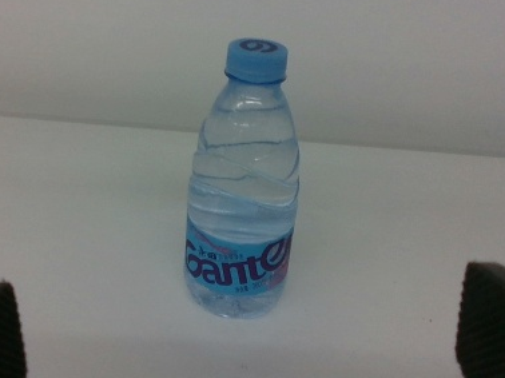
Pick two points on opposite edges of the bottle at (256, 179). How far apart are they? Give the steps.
Actual size: about 6.0 cm
Opposite edges: (193, 173), (298, 183)
Size in pixels = sqrt((298 - 193)^2 + (183 - 173)^2) = 105 px
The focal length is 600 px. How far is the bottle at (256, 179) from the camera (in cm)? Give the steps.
Distance from the camera = focal length * actual size / size in pixels = 600 * 6.0 / 105 = 34.3 cm
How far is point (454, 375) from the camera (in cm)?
35.7
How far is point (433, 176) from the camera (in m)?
0.575
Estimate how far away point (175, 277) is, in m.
0.413
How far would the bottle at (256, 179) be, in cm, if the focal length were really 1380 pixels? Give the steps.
Distance from the camera = focal length * actual size / size in pixels = 1380 * 6.0 / 105 = 78.9 cm
